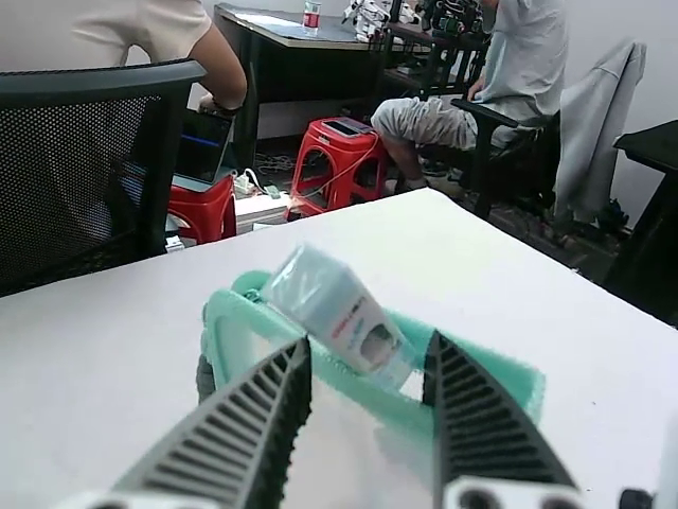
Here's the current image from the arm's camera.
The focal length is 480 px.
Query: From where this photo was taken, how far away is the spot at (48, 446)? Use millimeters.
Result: ~336 millimeters
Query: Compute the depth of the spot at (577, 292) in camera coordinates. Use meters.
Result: ~0.558 meters
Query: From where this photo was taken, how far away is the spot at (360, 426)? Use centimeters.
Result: ~38.1 centimeters
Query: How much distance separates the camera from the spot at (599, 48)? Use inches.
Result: ~86.5 inches
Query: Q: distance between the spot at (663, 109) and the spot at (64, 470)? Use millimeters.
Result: ~2458 millimeters
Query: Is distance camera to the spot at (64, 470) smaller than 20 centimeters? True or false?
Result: false
